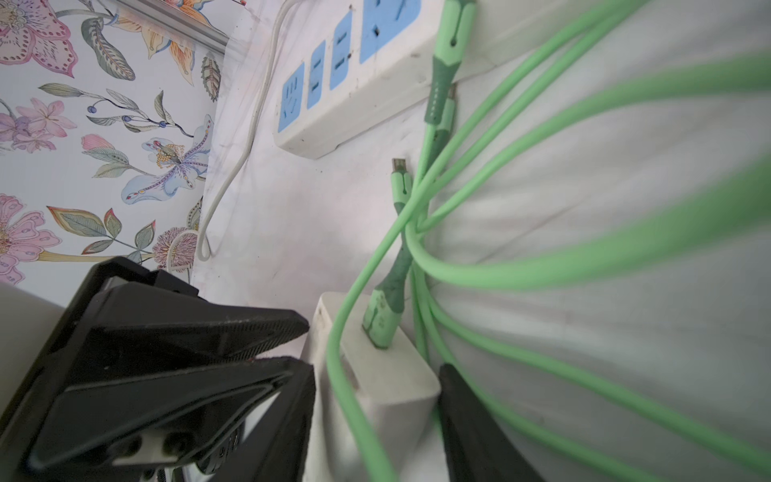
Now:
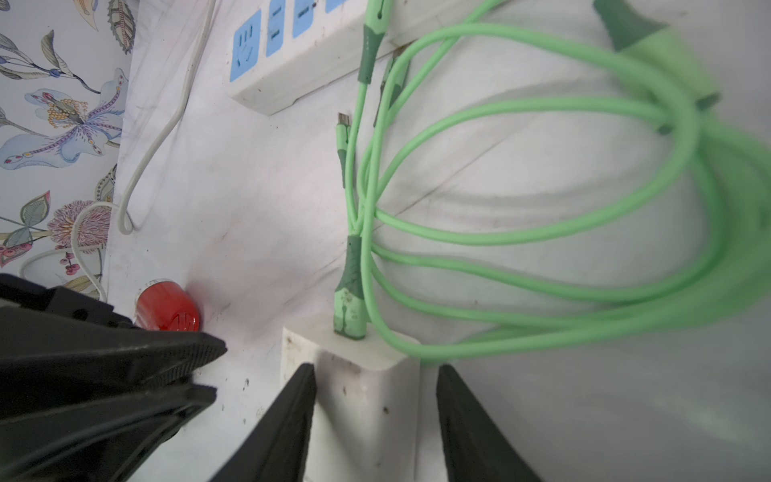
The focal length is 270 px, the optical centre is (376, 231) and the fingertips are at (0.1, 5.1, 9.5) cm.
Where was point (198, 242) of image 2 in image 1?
[255, 274]
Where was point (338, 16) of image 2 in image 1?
[371, 66]
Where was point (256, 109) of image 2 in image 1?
[302, 155]
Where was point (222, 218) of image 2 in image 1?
[274, 257]
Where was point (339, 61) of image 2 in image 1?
[376, 109]
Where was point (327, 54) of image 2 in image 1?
[363, 104]
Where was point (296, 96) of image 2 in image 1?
[338, 142]
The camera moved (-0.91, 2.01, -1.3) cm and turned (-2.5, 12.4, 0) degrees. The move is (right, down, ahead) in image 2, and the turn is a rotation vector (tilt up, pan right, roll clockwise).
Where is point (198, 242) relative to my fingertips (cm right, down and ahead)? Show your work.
In image 1: (255, 274)
Lens distortion: small, but non-square pixels can throw off triangulation
Depth by eye ~ 24.8 cm
Right of the camera = (x - centre x) * depth / focal length = (198 - 376) * 24.8 / 270 = -16.3 cm
Down from the camera = (y - centre y) * depth / focal length = (242 - 231) * 24.8 / 270 = 1.0 cm
Offset = (right, down, depth) - fingertips = (-16.3, 1.0, 24.8) - (0.1, 5.1, 9.5) = (-16.4, -4.1, 15.3) cm
Would closing now pinch that exact spot? no
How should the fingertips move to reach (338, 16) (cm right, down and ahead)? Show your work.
In image 1: (371, 66)
Lens distortion: small
With the camera's turn undone = (371, 66) rotated by (2.5, -12.4, 0) degrees = (310, 44)
Parallax in x = 310 - 338 = -28 px
Pixels from centre = 310 - 376 = -66 px
Depth = (focal length * move right - pixels from centre * move ahead) / parallax = (270 * (-0.91) - (-66) * (-1.3)) / (-28) = (-245.7 - 85.8) / (-28) = -331.5 / (-28) = 11.8 cm
Right of the camera ~ -1.7 cm
Down from the camera ~ -8.7 cm
Offset = (right, down, depth) - fingertips = (-1.7, -8.7, 11.8) - (0.1, 5.1, 9.5) = (-1.8, -13.8, 2.3) cm
Would closing now pinch that exact spot? no
